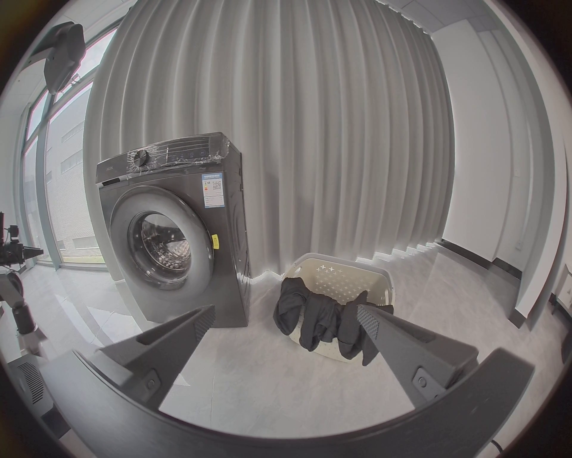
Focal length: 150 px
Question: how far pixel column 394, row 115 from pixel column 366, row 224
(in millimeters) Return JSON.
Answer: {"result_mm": 942}

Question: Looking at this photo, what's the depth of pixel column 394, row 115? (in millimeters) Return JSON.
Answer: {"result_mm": 916}

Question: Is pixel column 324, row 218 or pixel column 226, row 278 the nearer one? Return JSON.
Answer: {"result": "pixel column 226, row 278"}

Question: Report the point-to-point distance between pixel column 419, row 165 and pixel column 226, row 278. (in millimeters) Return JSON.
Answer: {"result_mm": 1665}

